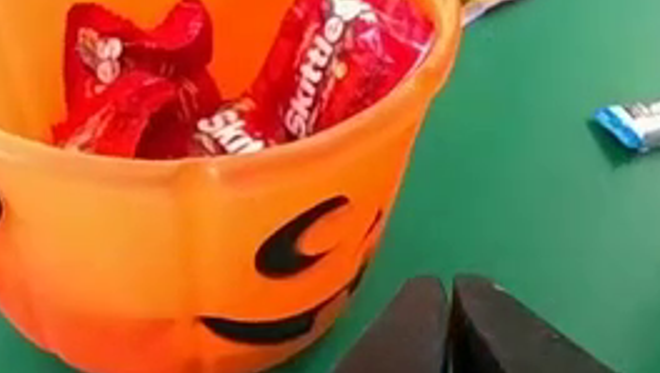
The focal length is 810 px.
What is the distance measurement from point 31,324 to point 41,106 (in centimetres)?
10.5

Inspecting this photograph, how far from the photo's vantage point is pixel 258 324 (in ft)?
0.832

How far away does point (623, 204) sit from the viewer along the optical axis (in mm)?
384

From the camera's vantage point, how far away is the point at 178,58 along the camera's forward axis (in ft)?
1.121

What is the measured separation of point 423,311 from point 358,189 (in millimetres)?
134

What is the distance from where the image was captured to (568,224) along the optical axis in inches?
14.63

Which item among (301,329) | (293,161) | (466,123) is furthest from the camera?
(466,123)

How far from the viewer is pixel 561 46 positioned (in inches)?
18.69

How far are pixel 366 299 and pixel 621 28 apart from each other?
0.892 ft

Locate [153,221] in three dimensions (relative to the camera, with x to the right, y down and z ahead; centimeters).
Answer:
(-4.2, 0.8, 19.9)

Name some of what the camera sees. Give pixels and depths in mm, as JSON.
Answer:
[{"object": "orange pumpkin-face bucket", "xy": [163, 93], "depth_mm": 319}]

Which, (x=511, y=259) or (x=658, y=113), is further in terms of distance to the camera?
(x=658, y=113)

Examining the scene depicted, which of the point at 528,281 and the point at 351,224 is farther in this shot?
the point at 528,281

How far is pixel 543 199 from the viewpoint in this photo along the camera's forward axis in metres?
0.381

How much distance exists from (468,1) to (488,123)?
10.6 centimetres

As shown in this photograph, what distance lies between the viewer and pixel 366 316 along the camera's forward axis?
328mm

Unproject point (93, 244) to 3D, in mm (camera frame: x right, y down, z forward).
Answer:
(-59, 14, 209)

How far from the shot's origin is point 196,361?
0.265 meters
